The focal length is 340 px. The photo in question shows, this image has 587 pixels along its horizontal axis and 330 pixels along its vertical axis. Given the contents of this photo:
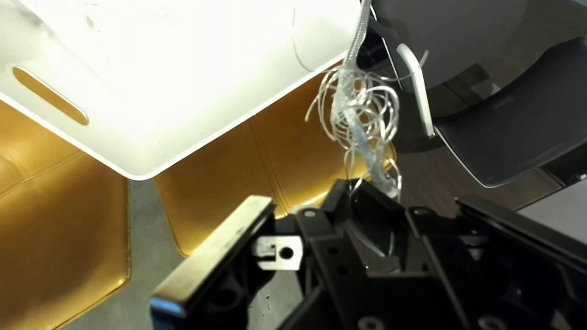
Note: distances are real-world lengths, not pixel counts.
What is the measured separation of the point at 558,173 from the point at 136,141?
1268 mm

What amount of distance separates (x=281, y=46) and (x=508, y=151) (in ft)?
2.910

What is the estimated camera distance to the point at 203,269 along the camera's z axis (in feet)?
0.303

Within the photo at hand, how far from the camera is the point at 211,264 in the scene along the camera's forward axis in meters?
0.095

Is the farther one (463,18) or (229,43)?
(463,18)

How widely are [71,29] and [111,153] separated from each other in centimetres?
17.6

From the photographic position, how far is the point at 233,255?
101mm

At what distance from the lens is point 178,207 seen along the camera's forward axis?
515mm

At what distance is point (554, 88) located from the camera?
3.413ft

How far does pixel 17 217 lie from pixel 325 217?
2.230 feet

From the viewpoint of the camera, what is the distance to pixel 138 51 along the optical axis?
0.508m

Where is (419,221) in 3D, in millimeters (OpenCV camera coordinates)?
(45, 20, 119)

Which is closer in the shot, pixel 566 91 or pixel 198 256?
pixel 198 256

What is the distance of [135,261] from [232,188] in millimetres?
286

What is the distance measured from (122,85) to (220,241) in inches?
20.49

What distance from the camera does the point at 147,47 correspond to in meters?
0.507

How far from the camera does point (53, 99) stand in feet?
1.331

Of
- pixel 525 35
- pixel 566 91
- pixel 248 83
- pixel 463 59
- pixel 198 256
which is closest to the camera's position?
pixel 198 256

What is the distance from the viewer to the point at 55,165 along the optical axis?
0.600m

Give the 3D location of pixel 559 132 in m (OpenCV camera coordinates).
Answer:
(0.797, -0.098, 1.006)

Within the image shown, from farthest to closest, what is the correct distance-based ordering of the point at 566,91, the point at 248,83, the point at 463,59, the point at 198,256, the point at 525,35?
the point at 525,35
the point at 463,59
the point at 566,91
the point at 248,83
the point at 198,256

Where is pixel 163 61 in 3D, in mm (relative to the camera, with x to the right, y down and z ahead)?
(-205, -164, 532)

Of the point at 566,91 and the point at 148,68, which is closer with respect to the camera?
the point at 148,68
